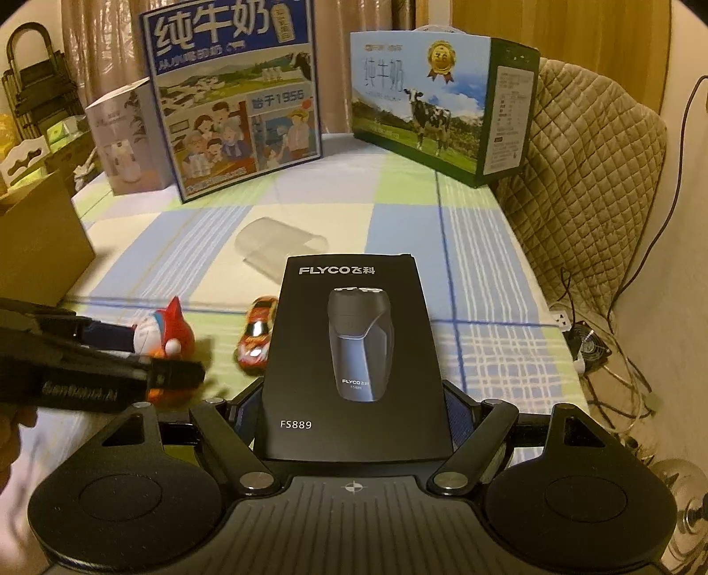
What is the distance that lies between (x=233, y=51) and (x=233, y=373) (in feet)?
1.236

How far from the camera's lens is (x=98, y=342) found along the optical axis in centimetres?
18.1

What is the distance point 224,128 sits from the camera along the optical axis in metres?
0.363

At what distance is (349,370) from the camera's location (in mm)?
127

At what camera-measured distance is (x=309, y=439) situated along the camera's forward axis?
0.107 m

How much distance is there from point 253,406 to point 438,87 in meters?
0.416

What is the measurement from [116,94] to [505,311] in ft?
1.917

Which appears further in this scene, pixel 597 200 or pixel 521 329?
pixel 597 200

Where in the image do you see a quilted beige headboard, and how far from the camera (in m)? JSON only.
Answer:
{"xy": [589, 177], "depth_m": 0.490}

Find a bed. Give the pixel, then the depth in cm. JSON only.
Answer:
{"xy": [398, 212], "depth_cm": 34.8}

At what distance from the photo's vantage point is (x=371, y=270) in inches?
6.70

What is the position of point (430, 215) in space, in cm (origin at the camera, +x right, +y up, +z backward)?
(8.2, 9.7, -34.4)

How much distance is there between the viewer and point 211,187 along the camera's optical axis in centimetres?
40.6

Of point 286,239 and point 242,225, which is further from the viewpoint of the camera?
point 242,225

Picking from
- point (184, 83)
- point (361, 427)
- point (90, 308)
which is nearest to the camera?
point (361, 427)

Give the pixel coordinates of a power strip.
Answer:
[564, 320]

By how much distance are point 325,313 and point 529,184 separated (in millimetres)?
535

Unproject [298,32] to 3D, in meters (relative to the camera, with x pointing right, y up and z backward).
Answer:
(-0.074, 0.360, -0.319)

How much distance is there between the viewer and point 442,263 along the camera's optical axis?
0.286 metres

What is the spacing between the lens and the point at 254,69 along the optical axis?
329 mm
